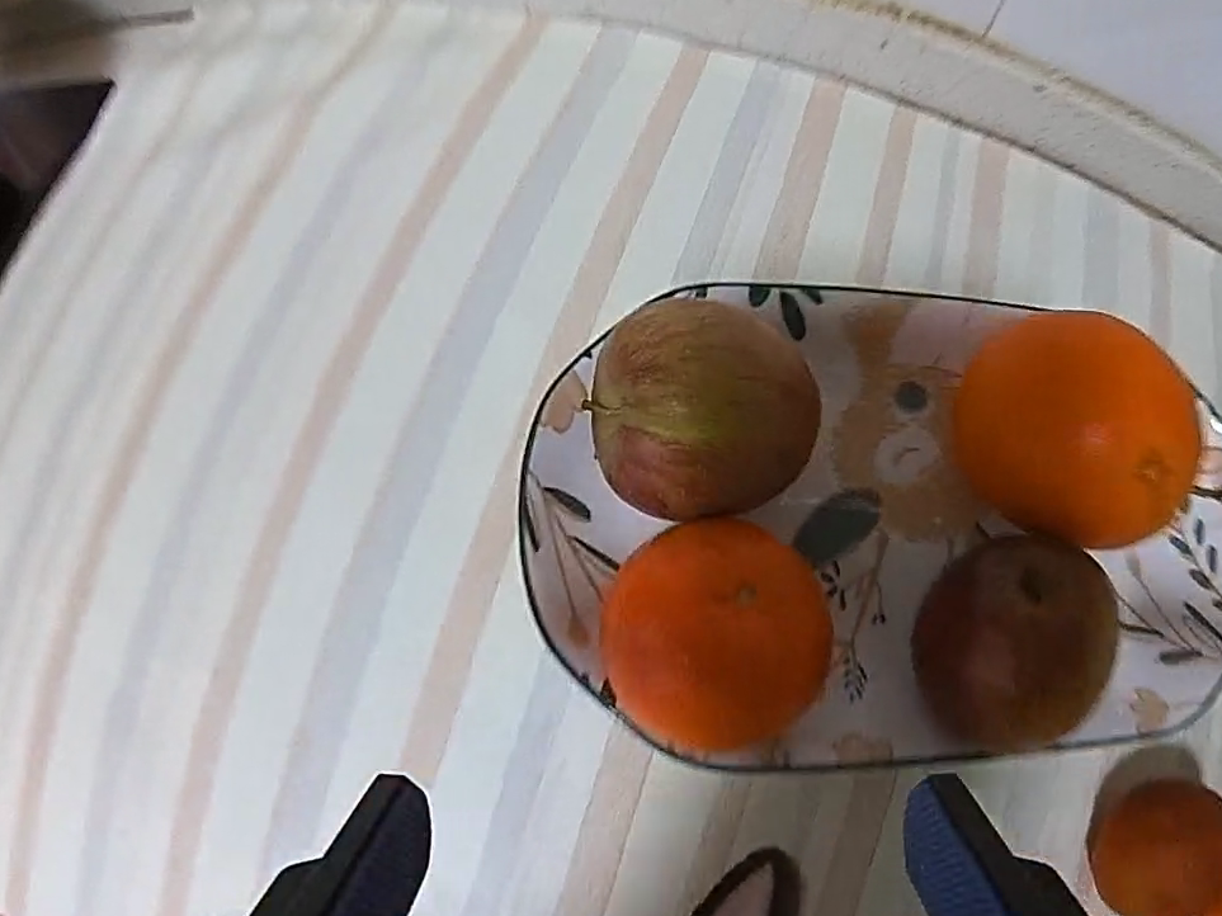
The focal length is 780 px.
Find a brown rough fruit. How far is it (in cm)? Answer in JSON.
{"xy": [703, 402], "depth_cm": 19.8}
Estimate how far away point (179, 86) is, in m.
0.293
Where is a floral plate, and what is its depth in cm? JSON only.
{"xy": [880, 511], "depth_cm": 26.0}
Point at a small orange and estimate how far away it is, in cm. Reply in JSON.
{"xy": [717, 626], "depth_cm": 19.4}
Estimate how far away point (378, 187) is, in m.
0.284
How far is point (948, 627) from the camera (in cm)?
20.8
